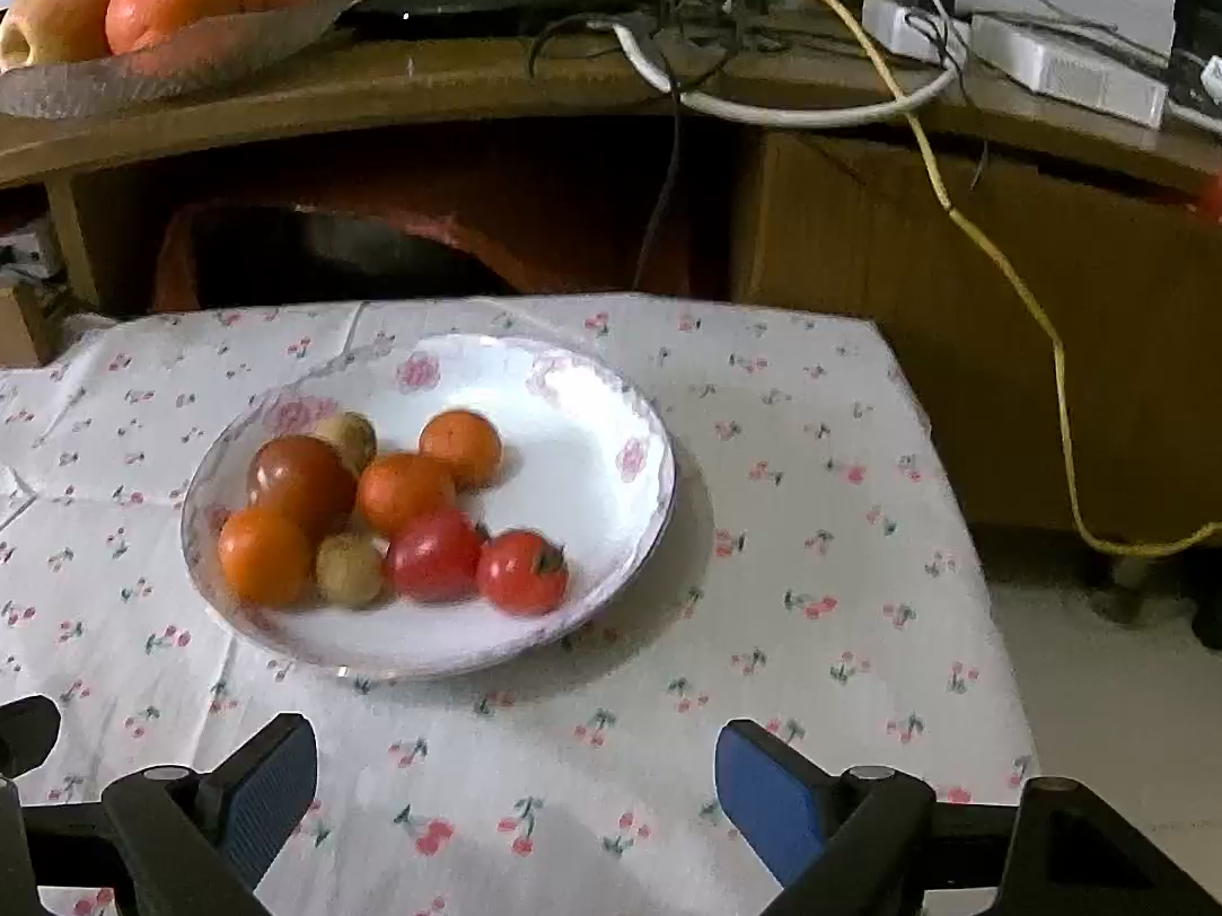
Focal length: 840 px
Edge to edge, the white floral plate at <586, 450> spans 17.6 cm.
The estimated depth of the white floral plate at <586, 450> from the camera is 32.8 cm.
